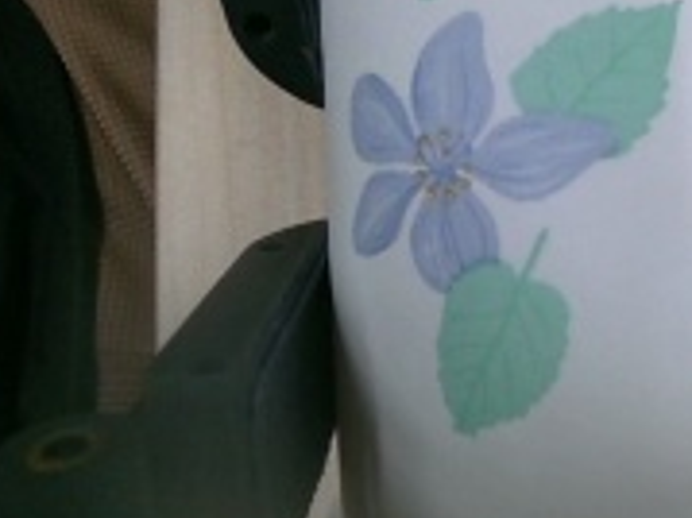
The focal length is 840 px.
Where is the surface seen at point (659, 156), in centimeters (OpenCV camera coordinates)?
(2.2, -0.7, 5.7)

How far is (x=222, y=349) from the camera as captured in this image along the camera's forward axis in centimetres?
6.8

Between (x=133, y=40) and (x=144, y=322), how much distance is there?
0.089 metres

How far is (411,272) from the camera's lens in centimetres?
6.5

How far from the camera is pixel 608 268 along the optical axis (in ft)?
0.189

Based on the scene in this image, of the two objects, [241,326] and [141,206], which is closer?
[241,326]

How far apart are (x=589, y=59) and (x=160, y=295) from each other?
0.413 feet

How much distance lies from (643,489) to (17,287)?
0.231 metres

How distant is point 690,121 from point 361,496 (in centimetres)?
4.0

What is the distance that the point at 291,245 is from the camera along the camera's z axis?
0.286ft

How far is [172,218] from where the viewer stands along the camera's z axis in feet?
0.572

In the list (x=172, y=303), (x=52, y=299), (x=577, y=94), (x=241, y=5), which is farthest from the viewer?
(x=52, y=299)

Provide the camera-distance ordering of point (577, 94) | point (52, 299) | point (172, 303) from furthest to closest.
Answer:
point (52, 299) > point (172, 303) > point (577, 94)

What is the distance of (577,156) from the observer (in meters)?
0.058

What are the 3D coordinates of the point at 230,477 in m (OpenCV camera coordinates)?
(-0.008, 0.016, 0.064)

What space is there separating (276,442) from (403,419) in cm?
1.0

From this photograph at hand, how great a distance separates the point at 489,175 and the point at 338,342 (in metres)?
0.022

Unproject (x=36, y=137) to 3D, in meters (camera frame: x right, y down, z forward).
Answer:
(-0.091, -0.037, 0.274)

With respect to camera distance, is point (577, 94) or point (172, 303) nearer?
point (577, 94)

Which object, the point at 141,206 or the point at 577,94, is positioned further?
the point at 141,206

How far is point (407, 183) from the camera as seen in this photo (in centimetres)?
6.5

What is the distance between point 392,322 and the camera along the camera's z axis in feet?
0.218

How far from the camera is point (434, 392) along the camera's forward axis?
0.064 m
